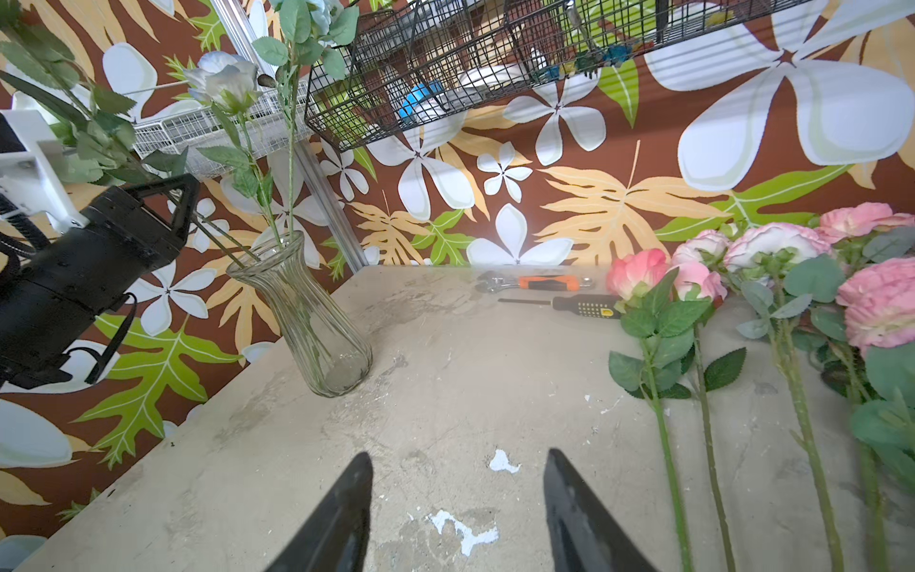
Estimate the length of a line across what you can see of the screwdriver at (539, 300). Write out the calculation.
True span ≈ 17.5 cm
Edges: (499, 298), (613, 306)
Span in the image = √((613 − 499)² + (306 − 298)²) = 114 px
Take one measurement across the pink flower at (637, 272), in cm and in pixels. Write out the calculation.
True span ≈ 4.6 cm
Edges: (631, 255), (644, 293)
Span in the image = √((644 − 631)² + (293 − 255)²) = 40 px
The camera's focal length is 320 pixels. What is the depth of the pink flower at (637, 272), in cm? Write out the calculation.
Depth = focal length × true span / span in the image = 320 × 4.6 / 40 = 36.8 cm
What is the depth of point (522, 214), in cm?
57.8
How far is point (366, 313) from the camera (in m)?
0.647
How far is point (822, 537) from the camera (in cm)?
21.0
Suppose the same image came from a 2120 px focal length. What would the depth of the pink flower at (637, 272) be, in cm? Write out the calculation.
Depth = focal length × true span / span in the image = 2120 × 4.6 / 40 = 243.8 cm
